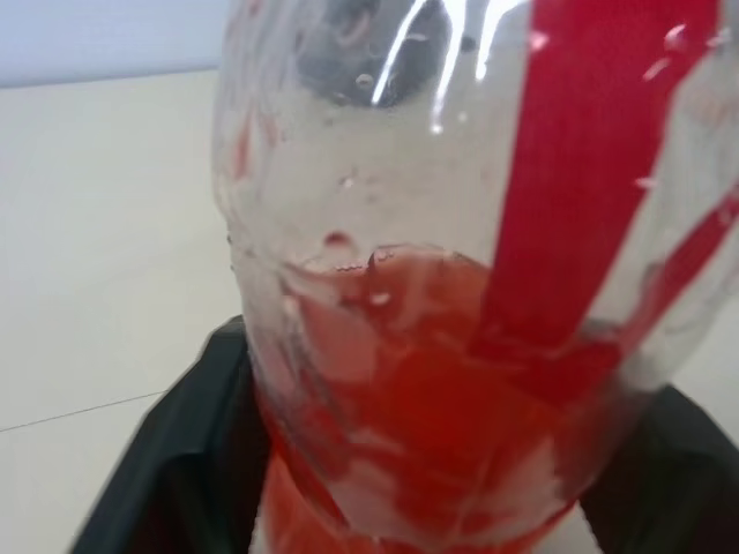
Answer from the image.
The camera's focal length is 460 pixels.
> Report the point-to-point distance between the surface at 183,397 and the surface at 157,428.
0.5 cm.
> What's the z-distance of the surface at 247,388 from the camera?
7.1 cm.
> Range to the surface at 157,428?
5.9 cm.
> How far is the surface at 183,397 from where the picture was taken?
6.1 cm.
